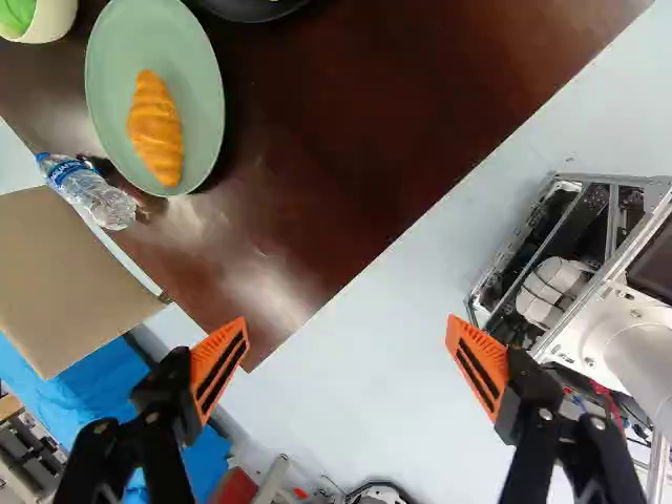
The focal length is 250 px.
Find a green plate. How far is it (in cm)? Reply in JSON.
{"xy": [139, 36], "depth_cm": 32.3}
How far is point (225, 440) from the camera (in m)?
1.864
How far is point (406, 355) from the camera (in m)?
1.224
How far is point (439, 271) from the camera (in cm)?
103.3
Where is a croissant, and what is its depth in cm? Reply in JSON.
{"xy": [152, 123], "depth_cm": 32.3}
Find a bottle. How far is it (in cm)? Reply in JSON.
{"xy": [74, 179], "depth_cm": 39.1}
